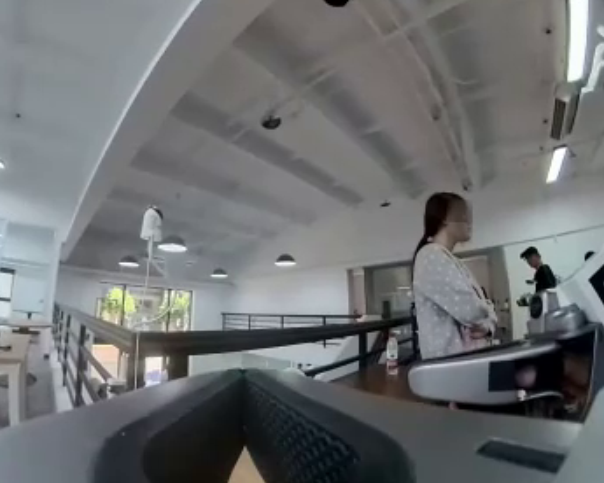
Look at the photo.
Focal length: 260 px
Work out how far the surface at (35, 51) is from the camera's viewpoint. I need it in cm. 161.2 centimetres.
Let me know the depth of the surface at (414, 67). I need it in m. Its depth is about 2.498 metres.
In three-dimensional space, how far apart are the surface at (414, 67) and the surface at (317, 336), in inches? It's about 111.2 inches.
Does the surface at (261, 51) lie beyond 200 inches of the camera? No
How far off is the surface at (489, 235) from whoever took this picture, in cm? I'd estimate 510.5 centimetres.
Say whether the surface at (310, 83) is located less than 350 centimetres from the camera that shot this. Yes
